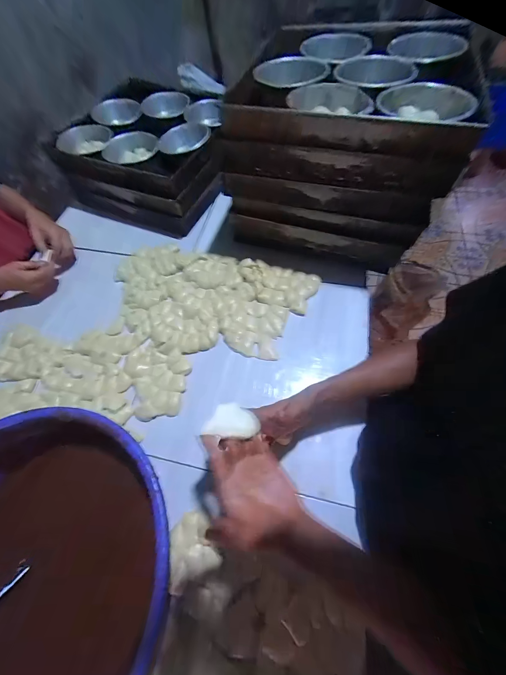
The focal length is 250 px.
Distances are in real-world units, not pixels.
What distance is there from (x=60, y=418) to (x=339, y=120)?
0.656 m

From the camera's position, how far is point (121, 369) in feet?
1.917

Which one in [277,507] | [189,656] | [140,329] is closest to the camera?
[277,507]

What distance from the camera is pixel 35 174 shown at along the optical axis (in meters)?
1.131

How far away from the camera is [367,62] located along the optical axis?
0.549 metres

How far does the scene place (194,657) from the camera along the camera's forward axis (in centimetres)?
36.1

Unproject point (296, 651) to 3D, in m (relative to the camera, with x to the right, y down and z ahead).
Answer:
(0.062, 0.443, 0.353)

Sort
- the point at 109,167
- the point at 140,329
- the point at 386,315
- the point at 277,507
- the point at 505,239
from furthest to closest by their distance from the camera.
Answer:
1. the point at 505,239
2. the point at 386,315
3. the point at 109,167
4. the point at 140,329
5. the point at 277,507

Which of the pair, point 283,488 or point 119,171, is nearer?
point 283,488

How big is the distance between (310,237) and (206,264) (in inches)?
11.47

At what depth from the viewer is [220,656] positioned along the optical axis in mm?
360

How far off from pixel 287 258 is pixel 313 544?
0.634 metres

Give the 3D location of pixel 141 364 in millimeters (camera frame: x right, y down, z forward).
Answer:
(-256, 62, 576)

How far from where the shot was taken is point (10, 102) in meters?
0.906

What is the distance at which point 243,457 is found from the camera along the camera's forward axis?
318mm

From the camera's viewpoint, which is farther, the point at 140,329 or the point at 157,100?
the point at 157,100

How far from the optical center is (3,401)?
22.23 inches

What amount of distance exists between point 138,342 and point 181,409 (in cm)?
20.7

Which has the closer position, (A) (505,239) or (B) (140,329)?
(B) (140,329)

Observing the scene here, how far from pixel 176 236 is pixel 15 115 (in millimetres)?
839

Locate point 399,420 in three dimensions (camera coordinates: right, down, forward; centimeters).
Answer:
(27.1, 15.3, 46.2)

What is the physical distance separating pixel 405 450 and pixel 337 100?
27.65 inches

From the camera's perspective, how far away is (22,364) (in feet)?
1.964
